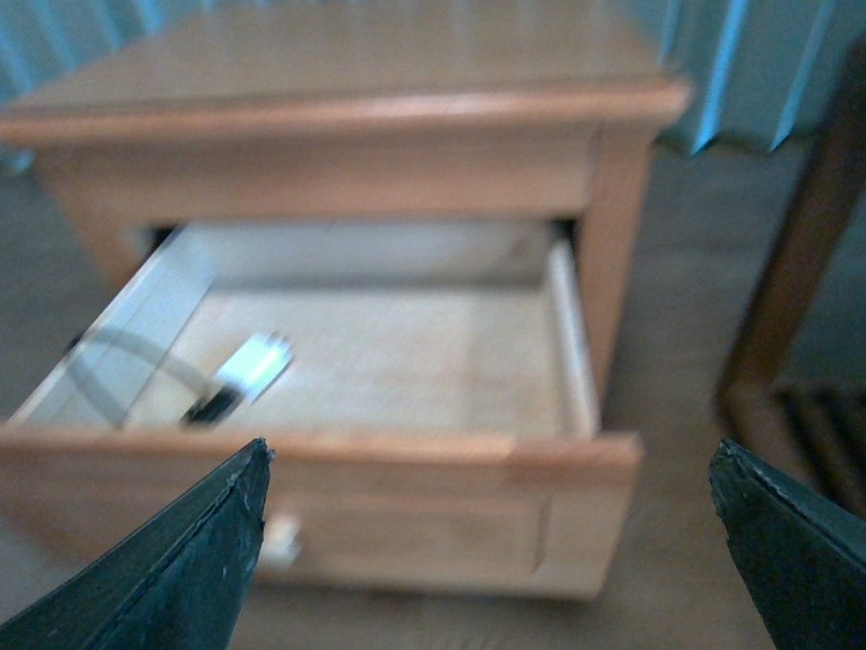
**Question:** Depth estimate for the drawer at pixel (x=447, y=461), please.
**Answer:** 24.3 centimetres

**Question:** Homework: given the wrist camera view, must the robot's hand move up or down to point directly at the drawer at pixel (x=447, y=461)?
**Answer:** down

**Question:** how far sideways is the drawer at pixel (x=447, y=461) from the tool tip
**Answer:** left 0.2 centimetres

